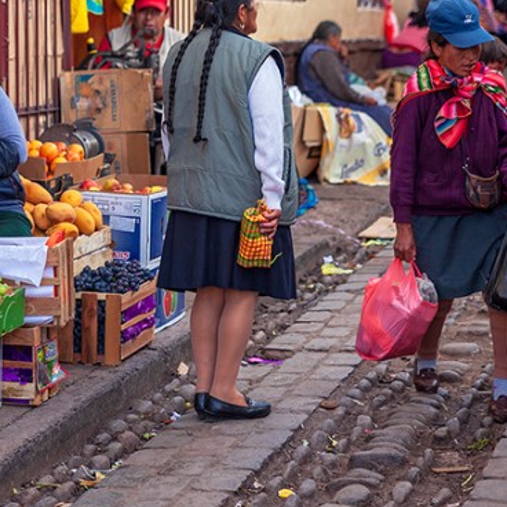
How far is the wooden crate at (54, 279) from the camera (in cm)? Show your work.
Edge pixels: (64, 239), (58, 326)
True span ~ 38.8 cm
Span in pixels = sqrt((64 - 58)**2 + (326 - 239)**2) = 87 px
Focal length ~ 1470 px
Distance from the camera = focal length * true span / span in pixels = 1470 * 38.8 / 87 = 655.6 cm
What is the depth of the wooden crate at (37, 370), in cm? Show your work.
Edge pixels: (36, 324), (36, 406)
True span ~ 35.4 cm
Span in pixels = 406 - 324 = 82 px
Distance from the camera = focal length * true span / span in pixels = 1470 * 35.4 / 82 = 634.6 cm
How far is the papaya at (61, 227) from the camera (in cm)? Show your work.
Edge pixels: (45, 231), (79, 233)
True span ~ 16.7 cm
Span in pixels = sqrt((79 - 45)**2 + (233 - 231)**2) = 34 px
Distance from the camera = focal length * true span / span in pixels = 1470 * 16.7 / 34 = 722.0 cm
